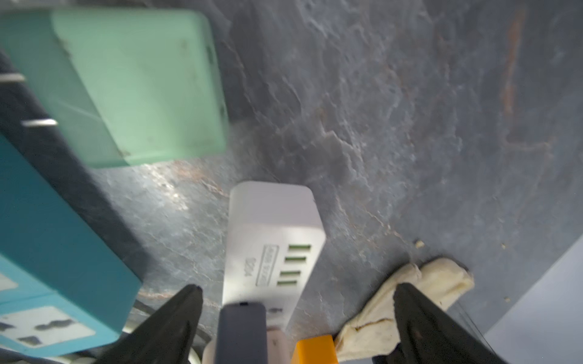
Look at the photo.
Measured across, the white power strip at (276, 237) comes to 4.5 cm.
The z-distance from the camera to the white power strip at (276, 237) is 9.3 cm.
